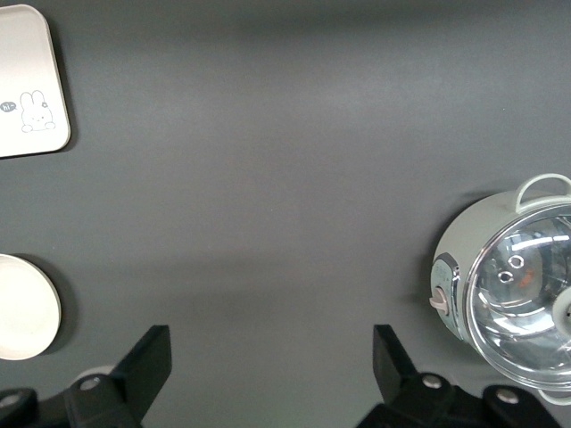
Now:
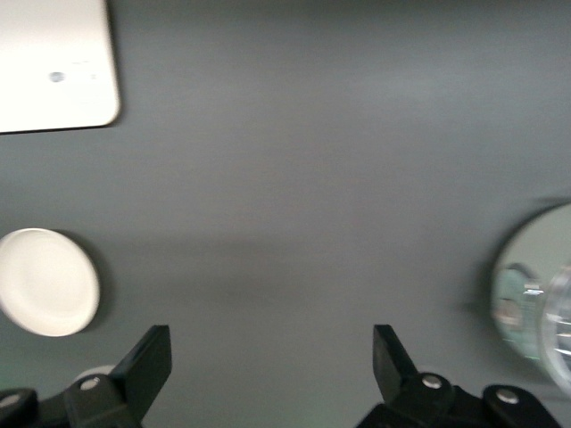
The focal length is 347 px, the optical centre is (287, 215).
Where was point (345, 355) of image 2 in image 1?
[304, 354]
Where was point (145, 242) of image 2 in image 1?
[105, 260]
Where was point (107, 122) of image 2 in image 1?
[59, 147]
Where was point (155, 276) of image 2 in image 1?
[117, 293]
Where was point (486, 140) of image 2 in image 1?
[413, 144]
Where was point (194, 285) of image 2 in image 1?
[155, 298]
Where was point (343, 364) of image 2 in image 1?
[303, 362]
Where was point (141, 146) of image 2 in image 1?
[94, 168]
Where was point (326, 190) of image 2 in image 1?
[272, 198]
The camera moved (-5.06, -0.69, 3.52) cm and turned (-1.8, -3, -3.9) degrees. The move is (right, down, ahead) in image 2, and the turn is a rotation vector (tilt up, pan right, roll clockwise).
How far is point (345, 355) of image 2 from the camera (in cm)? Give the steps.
In image 1: (304, 354)
Lens distortion: small
With the camera's turn undone = (304, 354) rotated by (1.8, 3, 3.9) degrees = (313, 343)
Shift in x = 313 - 345 = -32 px
Pixels from centre = 313 - 287 = 26 px
Depth = (focal length * move right - pixels from centre * move ahead) / shift = (347 * (-5.06) - 26 * 3.52) / (-32) = (-1755.82 - 91.52) / (-32) = -1847.34 / (-32) = 57.7 cm
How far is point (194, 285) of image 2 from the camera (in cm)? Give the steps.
In image 1: (155, 298)
Lens distortion: small
With the camera's turn undone = (155, 298) rotated by (1.8, 3, 3.9) degrees = (171, 277)
Shift in x = 171 - 194 = -23 px
Pixels from centre = 171 - 287 = -116 px
Depth = (focal length * move right - pixels from centre * move ahead) / shift = (347 * (-5.06) - (-116) * 3.52) / (-23) = (-1755.82 - (-408.32)) / (-23) = -1347.5 / (-23) = 58.6 cm
